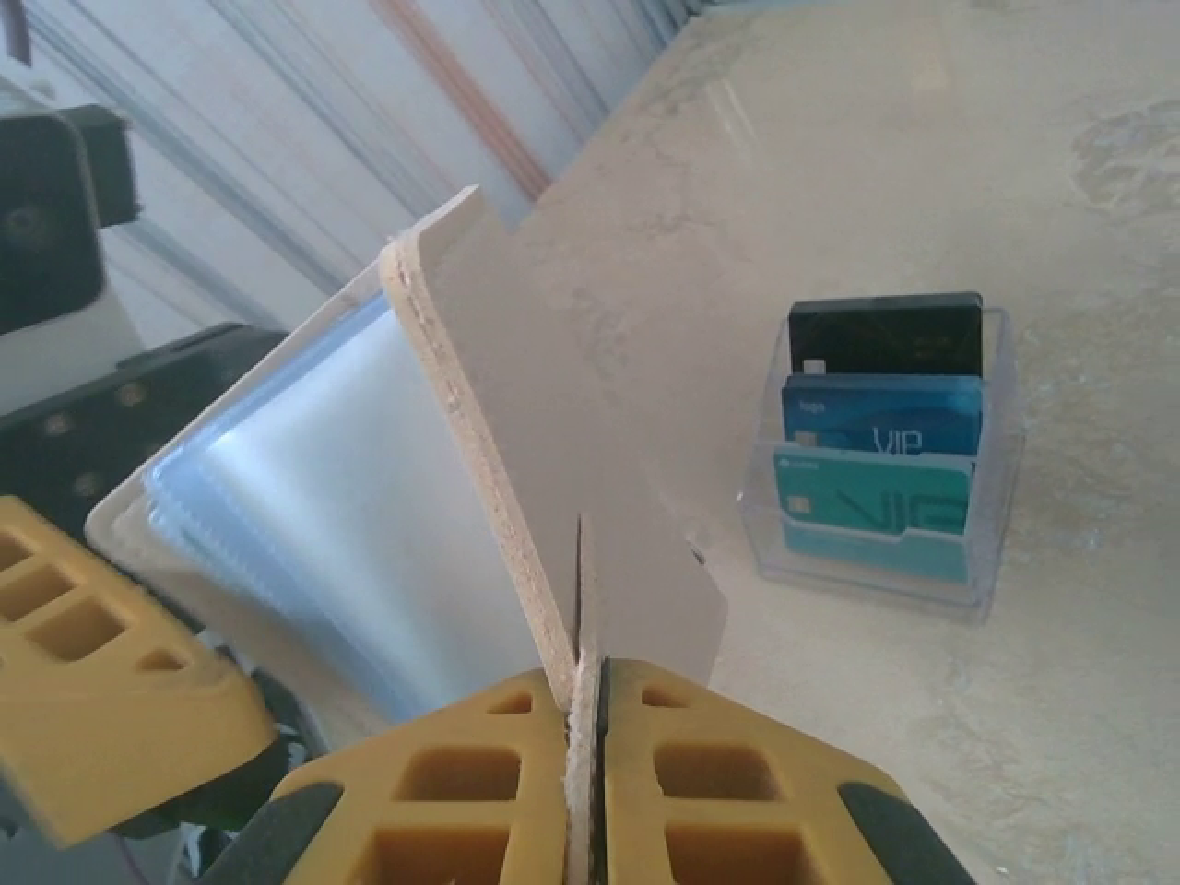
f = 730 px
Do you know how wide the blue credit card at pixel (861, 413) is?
Roughly 34 mm.

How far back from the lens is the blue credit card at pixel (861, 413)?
Roughly 328 mm.

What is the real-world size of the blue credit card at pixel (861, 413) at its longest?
Roughly 86 mm.

